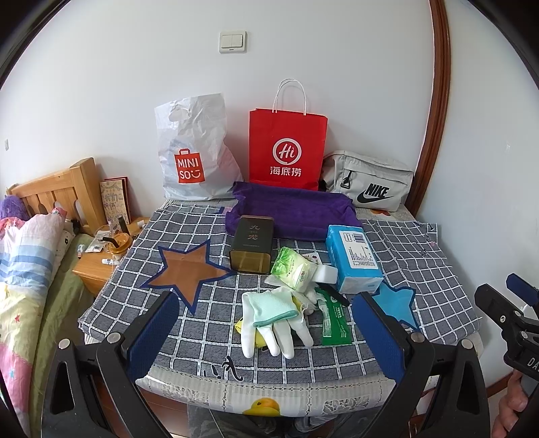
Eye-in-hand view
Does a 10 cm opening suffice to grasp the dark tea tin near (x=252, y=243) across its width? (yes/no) Yes
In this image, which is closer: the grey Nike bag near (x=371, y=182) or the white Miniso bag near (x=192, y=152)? The white Miniso bag is nearer the lens.
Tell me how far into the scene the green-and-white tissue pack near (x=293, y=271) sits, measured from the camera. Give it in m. Somewhere near 0.341 m.
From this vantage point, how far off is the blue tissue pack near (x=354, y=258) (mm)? 384 mm, roughly.
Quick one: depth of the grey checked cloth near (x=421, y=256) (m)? 0.467 m.
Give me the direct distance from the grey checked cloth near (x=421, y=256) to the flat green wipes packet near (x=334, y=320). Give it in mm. About 367 mm apart.
